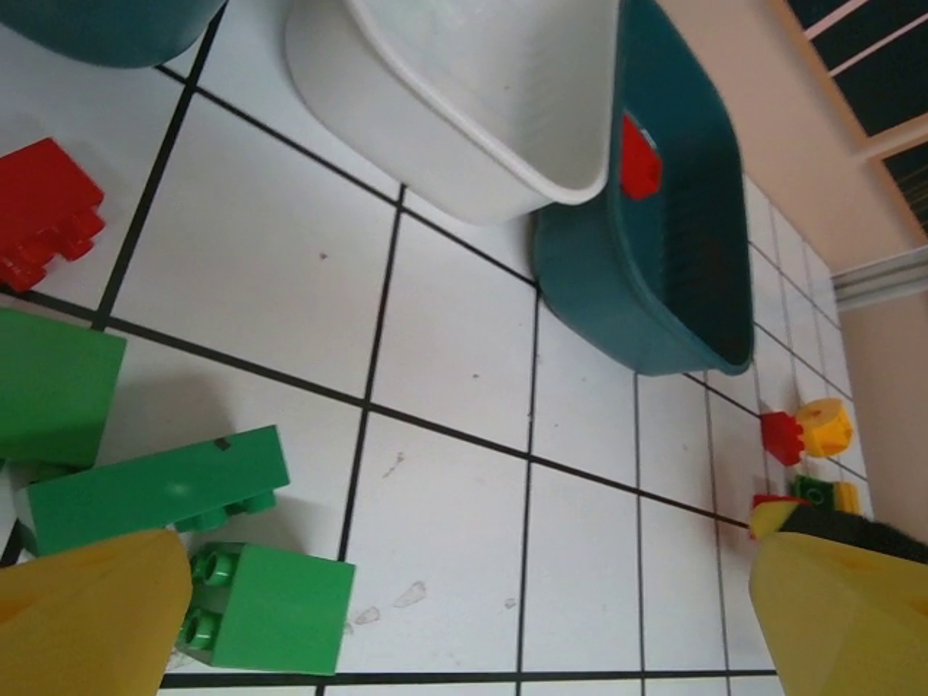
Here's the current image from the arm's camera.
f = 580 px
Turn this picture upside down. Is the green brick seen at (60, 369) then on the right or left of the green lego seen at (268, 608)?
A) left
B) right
B
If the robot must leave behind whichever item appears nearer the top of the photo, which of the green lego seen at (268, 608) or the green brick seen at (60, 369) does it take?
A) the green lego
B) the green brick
A
